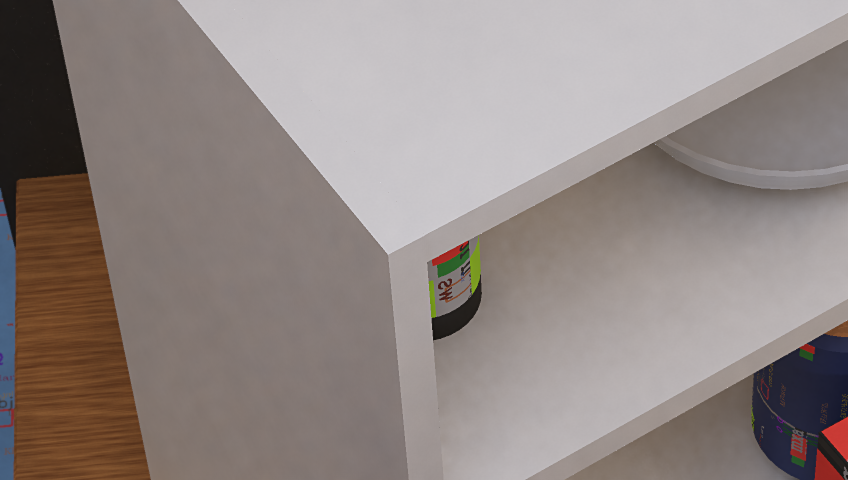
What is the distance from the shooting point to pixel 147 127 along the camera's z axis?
1260 mm

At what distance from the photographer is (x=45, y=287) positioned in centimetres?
175.7

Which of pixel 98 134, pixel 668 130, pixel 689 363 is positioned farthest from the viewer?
pixel 98 134

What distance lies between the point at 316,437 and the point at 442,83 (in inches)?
8.03

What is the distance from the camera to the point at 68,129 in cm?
177.9

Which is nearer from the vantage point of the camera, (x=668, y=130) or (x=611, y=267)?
(x=668, y=130)

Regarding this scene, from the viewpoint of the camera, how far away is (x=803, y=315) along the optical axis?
1.256m

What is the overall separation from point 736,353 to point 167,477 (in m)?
0.390

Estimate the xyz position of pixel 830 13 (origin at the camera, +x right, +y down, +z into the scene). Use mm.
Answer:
(146, -82, 1120)

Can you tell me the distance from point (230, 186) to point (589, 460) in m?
0.181

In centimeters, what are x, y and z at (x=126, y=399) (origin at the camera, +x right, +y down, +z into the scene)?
(-16.3, 8.7, 170.5)

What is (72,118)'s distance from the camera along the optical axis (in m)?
1.772

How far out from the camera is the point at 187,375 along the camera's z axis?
1398mm

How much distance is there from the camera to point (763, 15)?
44.12 inches

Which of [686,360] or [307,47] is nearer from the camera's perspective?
[307,47]

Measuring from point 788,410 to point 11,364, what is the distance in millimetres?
1485

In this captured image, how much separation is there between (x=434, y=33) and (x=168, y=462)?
1.488 ft

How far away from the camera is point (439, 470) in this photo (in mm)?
1171

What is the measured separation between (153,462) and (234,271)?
32.4 cm

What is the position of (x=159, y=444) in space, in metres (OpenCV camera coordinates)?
(-0.129, 0.100, 1.516)

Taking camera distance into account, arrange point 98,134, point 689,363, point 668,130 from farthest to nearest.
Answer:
point 98,134, point 689,363, point 668,130

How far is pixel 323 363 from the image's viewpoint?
1.192 metres

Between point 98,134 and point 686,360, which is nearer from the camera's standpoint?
point 686,360
